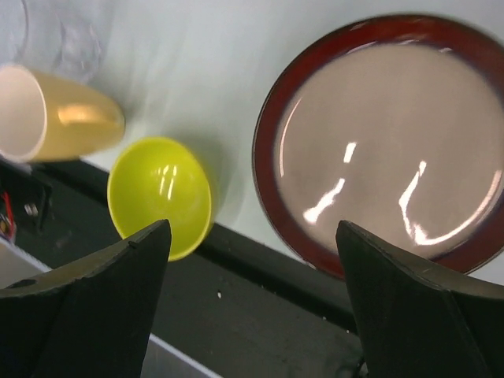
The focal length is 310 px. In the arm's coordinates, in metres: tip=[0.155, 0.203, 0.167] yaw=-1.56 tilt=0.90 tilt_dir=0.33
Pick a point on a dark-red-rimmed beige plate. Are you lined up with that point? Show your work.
Dark-red-rimmed beige plate: at (380, 129)
Going straight down, the gripper lands at: (306, 198)
Gap right in the image: about 0.061 m
Gap up in the image: about 0.057 m
Image right, in the arm's axes = (cos(yaw), sin(yaw)) = (cos(-1.56), sin(-1.56)) = (0.011, -1.000)
Image up, in the arm's axes = (-sin(yaw), cos(yaw)) = (1.000, 0.011)
Move = gap right * image right + gap up * image up = 0.061 * (0.011, -1.000) + 0.057 * (1.000, 0.011) = (0.058, -0.060) m
Goal = tip + move = (0.155, 0.203) + (0.058, -0.060) = (0.213, 0.143) m
Distance to move = sqrt(0.058^2 + (-0.060)^2) = 0.083 m
Lined up (within 0.02 m)? 0.083 >= 0.02, so no
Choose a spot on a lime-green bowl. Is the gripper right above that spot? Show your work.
Lime-green bowl: at (158, 181)
Going straight down, the gripper lands at: (306, 198)
Gap right in the image: about -0.148 m
Gap up in the image: about 0.015 m
Image right, in the arm's axes = (cos(yaw), sin(yaw)) = (cos(-1.56), sin(-1.56)) = (0.011, -1.000)
Image up, in the arm's axes = (-sin(yaw), cos(yaw)) = (1.000, 0.011)
Move = gap right * image right + gap up * image up = -0.148 * (0.011, -1.000) + 0.015 * (1.000, 0.011) = (0.013, 0.148) m
Goal = tip + move = (0.155, 0.203) + (0.013, 0.148) = (0.168, 0.351) m
Distance to move = sqrt(0.013^2 + 0.148^2) = 0.149 m
Lined up (within 0.02 m)? 0.149 >= 0.02, so no
